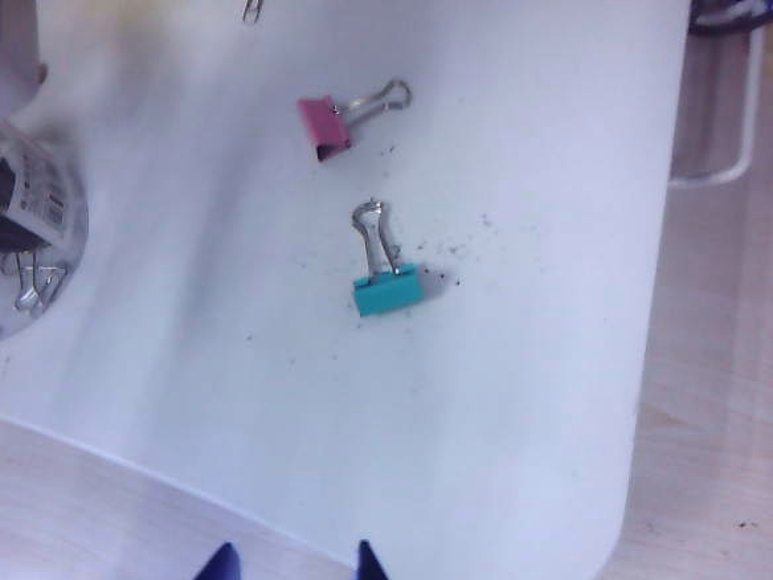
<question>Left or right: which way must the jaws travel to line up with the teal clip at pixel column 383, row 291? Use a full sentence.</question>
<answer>Measured against the claw, the teal clip at pixel column 383, row 291 lies right.</answer>
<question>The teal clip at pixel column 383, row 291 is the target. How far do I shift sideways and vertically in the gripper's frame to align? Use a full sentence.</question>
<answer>In gripper coordinates, pointing the fingers straight at the teal clip at pixel column 383, row 291 calls for a shift of 1.6 cm to the right and 3.0 cm down.</answer>
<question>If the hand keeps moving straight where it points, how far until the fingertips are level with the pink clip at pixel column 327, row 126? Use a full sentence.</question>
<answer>The along-axis distance from the fingertips to the pink clip at pixel column 327, row 126 works out to 20.1 cm.</answer>
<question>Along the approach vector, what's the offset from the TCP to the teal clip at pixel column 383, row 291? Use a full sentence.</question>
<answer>Along the tool axis, the teal clip at pixel column 383, row 291 sits beyond the tool tip by 13.7 cm.</answer>
